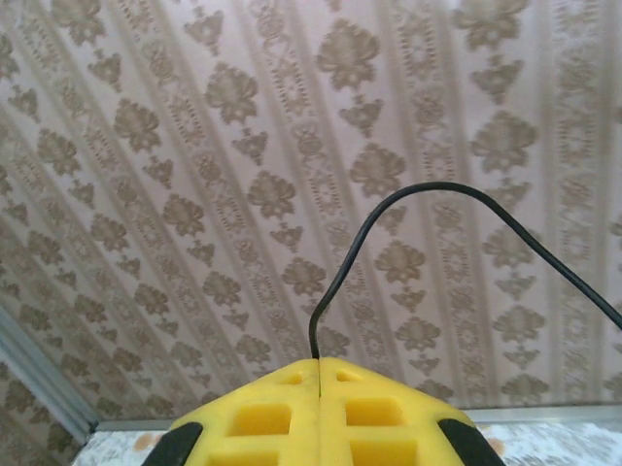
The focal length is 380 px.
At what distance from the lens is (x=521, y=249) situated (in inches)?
18.68

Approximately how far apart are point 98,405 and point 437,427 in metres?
1.014

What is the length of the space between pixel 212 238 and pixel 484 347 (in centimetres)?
43.5

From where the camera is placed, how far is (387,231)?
0.497 metres

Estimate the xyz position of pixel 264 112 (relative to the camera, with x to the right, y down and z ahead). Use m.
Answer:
(-0.058, -0.143, 0.448)

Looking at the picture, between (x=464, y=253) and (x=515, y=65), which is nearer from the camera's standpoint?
(x=515, y=65)

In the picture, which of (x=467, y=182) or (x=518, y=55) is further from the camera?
(x=467, y=182)

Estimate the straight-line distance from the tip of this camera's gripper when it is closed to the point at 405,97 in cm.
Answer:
38.0

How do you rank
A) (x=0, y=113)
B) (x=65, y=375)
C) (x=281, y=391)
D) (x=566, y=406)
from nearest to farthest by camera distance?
(x=281, y=391)
(x=0, y=113)
(x=566, y=406)
(x=65, y=375)

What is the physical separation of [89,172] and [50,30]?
0.180 meters

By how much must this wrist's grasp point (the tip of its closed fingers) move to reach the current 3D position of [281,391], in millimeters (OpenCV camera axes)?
(-8, -4, -19)

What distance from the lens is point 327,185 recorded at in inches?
18.93

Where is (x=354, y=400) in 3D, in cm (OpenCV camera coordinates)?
(0.8, 3.2, 7.1)

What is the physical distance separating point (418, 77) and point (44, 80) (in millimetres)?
462

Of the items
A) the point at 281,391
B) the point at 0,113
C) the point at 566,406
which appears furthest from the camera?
the point at 566,406

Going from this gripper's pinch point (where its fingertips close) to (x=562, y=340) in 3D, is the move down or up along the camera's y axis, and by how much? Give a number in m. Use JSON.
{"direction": "down", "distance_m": 0.117}

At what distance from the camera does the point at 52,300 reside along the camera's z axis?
2.289ft

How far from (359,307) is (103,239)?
16.33 inches

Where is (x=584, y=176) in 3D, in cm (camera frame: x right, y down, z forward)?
(30.1, -6.3, 41.7)

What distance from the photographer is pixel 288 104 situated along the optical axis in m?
0.438

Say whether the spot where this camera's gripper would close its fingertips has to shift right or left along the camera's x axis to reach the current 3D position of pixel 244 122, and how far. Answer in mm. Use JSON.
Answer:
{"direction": "left", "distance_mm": 85}

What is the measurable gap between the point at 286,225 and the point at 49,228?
1.313 feet

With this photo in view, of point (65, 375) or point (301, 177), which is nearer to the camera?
point (301, 177)

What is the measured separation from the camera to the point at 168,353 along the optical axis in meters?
0.714

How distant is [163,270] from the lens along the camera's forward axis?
1.994ft

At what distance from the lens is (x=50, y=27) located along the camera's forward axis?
0.443m

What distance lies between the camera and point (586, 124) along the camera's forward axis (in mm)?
391
